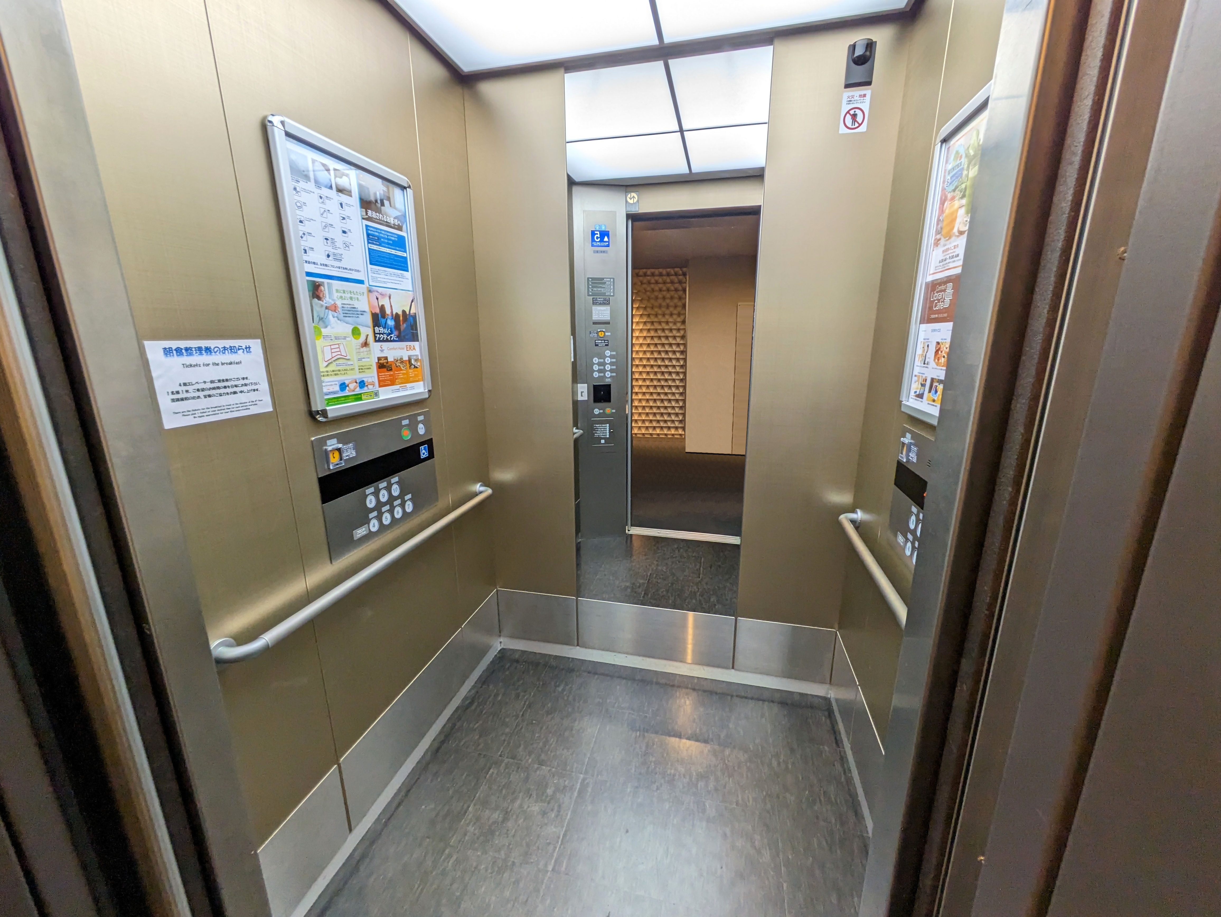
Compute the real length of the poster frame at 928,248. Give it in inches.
Approx. 33.5 inches
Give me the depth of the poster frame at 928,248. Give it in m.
Approx. 1.428 meters
